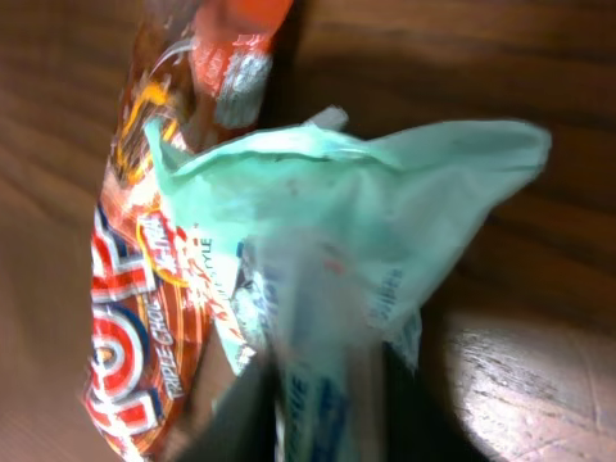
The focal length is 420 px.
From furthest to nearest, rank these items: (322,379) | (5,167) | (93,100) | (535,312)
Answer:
(5,167)
(93,100)
(535,312)
(322,379)

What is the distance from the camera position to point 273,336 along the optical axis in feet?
0.24

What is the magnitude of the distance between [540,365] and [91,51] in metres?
0.16

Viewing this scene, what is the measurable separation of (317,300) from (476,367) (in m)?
0.06

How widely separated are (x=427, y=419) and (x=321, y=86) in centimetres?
7.9

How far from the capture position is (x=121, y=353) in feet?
0.43

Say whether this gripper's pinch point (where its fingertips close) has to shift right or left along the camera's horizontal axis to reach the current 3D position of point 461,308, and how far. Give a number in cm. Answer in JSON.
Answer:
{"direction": "right", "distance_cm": 3.6}

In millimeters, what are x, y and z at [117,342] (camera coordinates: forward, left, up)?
(131, 59, -35)

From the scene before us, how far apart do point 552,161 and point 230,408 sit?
3.10 inches

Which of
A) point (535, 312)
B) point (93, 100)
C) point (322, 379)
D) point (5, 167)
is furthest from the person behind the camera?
point (5, 167)

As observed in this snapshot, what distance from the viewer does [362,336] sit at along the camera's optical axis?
0.07m

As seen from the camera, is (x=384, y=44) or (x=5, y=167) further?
(x=5, y=167)

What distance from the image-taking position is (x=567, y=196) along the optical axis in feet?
0.28

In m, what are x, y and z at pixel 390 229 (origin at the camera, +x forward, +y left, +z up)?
(0.080, -0.016, 0.000)

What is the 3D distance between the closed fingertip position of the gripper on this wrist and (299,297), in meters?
0.03

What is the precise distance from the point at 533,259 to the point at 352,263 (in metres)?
0.04

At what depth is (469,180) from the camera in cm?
8.1

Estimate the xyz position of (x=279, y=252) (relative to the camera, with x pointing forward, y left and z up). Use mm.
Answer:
(74, 5, -4)

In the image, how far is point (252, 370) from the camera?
0.264 ft

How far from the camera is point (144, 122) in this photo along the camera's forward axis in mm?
104

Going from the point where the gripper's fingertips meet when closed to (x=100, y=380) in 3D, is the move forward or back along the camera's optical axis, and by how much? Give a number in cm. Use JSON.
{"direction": "forward", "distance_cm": 3.9}

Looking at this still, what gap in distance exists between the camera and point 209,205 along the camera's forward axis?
0.272 feet

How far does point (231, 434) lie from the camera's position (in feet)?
0.20

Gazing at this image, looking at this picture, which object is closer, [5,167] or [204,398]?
[204,398]

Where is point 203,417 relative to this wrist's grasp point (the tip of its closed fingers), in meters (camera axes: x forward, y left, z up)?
(0.064, 0.041, -0.037)

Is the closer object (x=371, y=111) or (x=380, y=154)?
(x=380, y=154)
